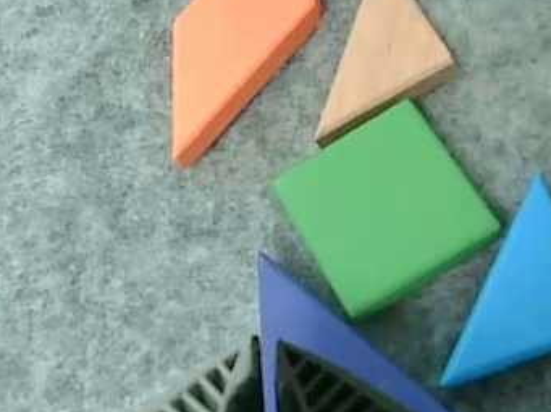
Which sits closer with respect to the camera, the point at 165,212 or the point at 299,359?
the point at 299,359

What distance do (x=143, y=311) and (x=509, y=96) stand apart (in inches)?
3.72

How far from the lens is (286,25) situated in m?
0.17

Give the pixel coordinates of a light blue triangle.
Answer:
(527, 290)

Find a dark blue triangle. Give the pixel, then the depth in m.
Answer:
[328, 336], 0.138 m

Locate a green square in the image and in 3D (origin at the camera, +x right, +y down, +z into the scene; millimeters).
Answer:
(383, 210), at (22, 1, 147)

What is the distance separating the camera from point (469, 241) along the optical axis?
0.14 meters

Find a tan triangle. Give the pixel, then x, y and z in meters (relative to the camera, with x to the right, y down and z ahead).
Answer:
[383,50], at (0.024, -0.034, 0.162)

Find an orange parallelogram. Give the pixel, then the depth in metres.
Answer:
(244, 21), 0.172 metres

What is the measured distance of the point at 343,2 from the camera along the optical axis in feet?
0.57

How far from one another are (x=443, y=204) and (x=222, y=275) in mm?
51

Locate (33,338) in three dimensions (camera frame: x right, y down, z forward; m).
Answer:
(-0.053, 0.029, 0.166)

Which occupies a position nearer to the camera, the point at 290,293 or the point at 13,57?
the point at 290,293

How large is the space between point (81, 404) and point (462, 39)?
11.7 cm

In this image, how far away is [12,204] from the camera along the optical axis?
0.18 m

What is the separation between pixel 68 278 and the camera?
16.9 centimetres

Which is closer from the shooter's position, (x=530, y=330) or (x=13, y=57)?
(x=530, y=330)

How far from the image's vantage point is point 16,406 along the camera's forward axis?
16.2cm

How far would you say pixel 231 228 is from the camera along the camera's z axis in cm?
16.5

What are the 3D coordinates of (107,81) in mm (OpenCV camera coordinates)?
(-41, -30, 183)

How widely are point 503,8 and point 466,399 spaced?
88 millimetres

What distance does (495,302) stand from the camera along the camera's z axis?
0.14m
